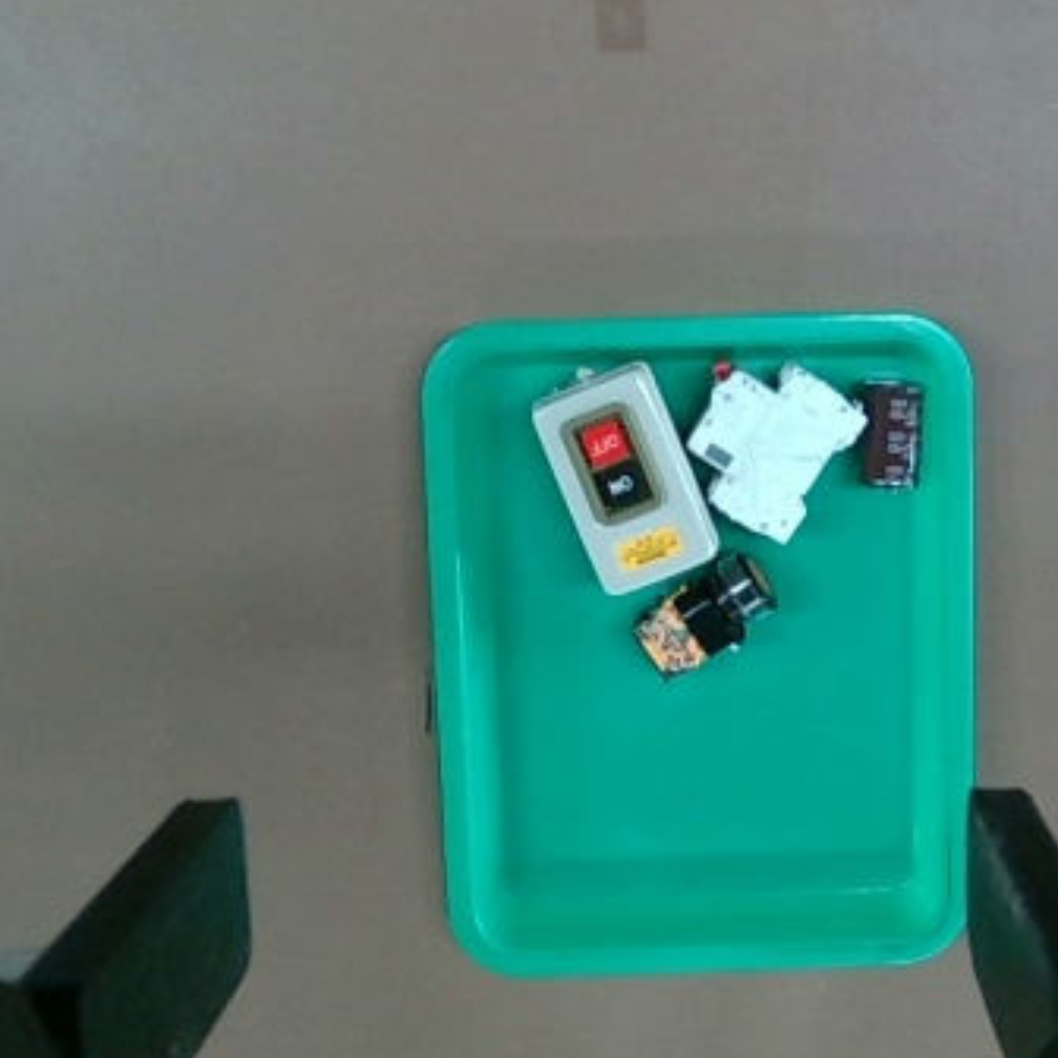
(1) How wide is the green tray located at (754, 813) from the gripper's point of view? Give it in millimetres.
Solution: Best guess: 264 millimetres.
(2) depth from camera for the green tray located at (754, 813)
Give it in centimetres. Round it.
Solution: 63 centimetres, roughly.
